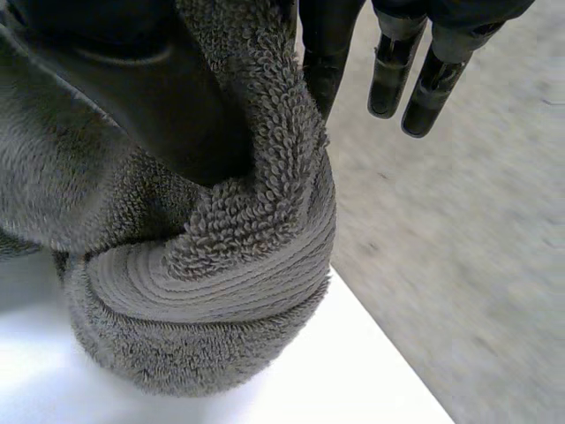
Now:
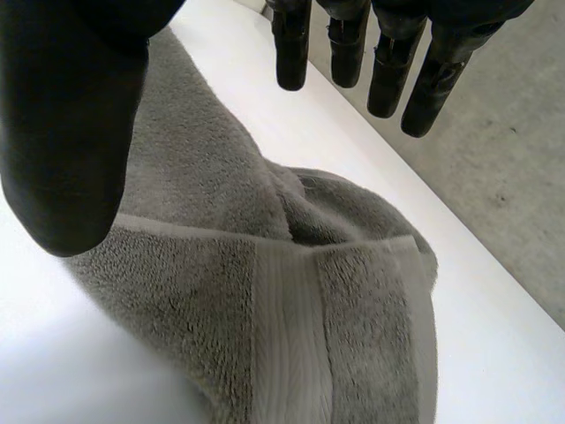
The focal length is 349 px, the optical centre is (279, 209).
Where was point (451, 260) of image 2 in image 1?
[312, 317]
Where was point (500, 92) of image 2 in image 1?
[371, 137]
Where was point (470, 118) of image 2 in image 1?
[344, 161]
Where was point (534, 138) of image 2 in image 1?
[400, 186]
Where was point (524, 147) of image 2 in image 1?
[392, 195]
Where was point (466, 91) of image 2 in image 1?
[341, 133]
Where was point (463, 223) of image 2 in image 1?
[336, 270]
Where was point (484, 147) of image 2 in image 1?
[356, 192]
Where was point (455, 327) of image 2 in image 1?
[302, 406]
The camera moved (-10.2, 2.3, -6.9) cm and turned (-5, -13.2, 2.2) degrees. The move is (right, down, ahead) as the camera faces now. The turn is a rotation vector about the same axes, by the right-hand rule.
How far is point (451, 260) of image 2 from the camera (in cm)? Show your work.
In image 1: (312, 317)
Lens distortion: small
With the camera's turn undone = (312, 317) rotated by (5, 13.2, -2.2) degrees = (398, 286)
Disparity in x = 398 - 451 = -53 px
Pixels from centre = 398 - 279 = 119 px
Depth = (focal length × move right - pixels from centre × move ahead) / disparity = (349 × (-10.2) - 119 × (-6.9)) / (-53) = (-3559.8 - (-821.1)) / (-53) = -2738.7 / (-53) = 51.7 cm
